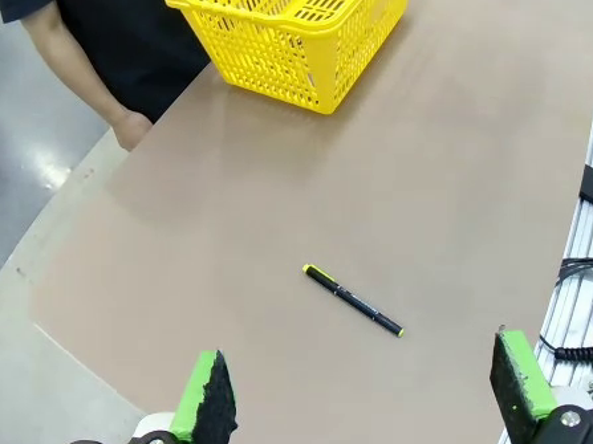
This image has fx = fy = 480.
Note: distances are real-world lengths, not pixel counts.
How far are the point at column 133, row 418 and the point at column 133, row 386 from each other? Use a full sentence.
Answer:
The distance of the point at column 133, row 418 from the point at column 133, row 386 is about 100.1 centimetres.
what's the real distance the point at column 414, row 276 to the point at column 354, row 313
Use a full sentence.
Answer:
The straight-line distance between the point at column 414, row 276 and the point at column 354, row 313 is 8.0 centimetres.
Please determine how far apart the point at column 197, row 324 and the point at column 74, row 322 are. Use a full sentence.
Answer:
The point at column 197, row 324 and the point at column 74, row 322 are 16.9 centimetres apart.
Give me the difference in range between the point at column 133, row 418 and the point at column 141, row 36, the first being farther. Use a full sentence.
Answer:
Depth-wise, the point at column 133, row 418 exceeds the point at column 141, row 36 by 55.5 centimetres.
From the camera, how far is the point at column 414, row 276? Use a full sentence.
Answer:
The depth of the point at column 414, row 276 is 52.6 centimetres.
how far away is the point at column 197, row 324 from the camera in this shot
Use a full sentence.
Answer:
The z-distance from the camera to the point at column 197, row 324 is 53.6 centimetres.
From where this photo was taken, how far away is the point at column 354, row 313? Use a full sentence.
Answer:
In camera coordinates, the point at column 354, row 313 has a depth of 51.6 centimetres.
